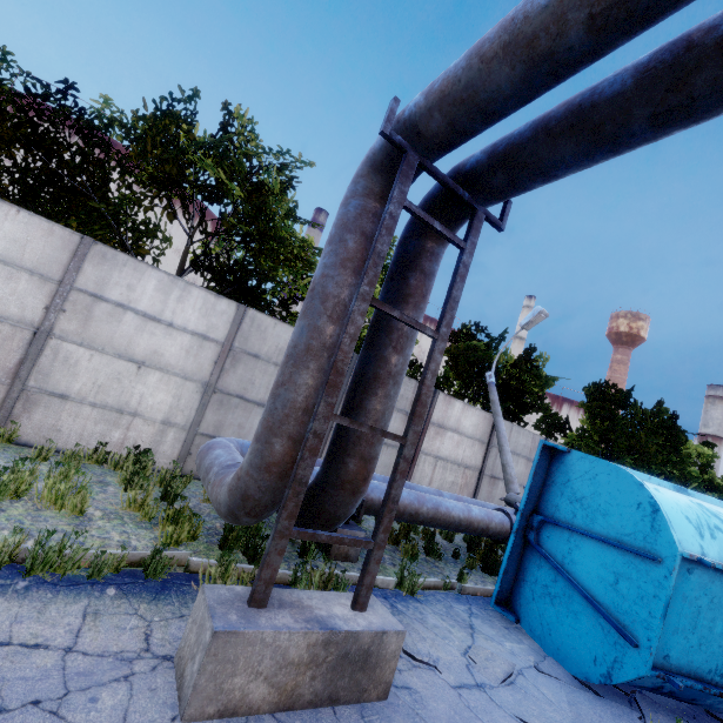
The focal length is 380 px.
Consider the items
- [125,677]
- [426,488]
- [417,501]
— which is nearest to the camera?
[125,677]

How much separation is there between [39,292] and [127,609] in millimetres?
5684

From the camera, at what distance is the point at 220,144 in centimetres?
842

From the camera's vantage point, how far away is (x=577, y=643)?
195 inches

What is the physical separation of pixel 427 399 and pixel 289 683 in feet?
8.34

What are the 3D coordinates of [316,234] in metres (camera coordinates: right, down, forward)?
(-8.69, -24.76, 72.72)

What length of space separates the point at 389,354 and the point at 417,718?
10.7 ft

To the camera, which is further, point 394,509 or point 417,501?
point 417,501

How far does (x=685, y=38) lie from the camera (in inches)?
92.1

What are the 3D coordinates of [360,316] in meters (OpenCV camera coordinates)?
(-0.01, -0.40, 3.34)

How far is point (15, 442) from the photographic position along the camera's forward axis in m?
6.32

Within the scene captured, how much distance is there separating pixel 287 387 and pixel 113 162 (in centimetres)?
7332

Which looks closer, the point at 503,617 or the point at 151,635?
the point at 151,635

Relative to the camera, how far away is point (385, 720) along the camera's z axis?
3.13 meters

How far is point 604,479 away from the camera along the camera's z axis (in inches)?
210

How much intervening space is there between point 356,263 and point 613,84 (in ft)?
7.91

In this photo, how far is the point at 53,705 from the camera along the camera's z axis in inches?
91.8

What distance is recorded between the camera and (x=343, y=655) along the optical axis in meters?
3.10

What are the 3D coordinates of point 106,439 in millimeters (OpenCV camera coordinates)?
(-4724, 1429, 6965)

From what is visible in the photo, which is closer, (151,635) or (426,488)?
(151,635)

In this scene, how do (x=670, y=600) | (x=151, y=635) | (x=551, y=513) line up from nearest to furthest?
1. (x=151, y=635)
2. (x=670, y=600)
3. (x=551, y=513)

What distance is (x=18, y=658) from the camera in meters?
2.56

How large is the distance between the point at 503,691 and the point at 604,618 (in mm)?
1623
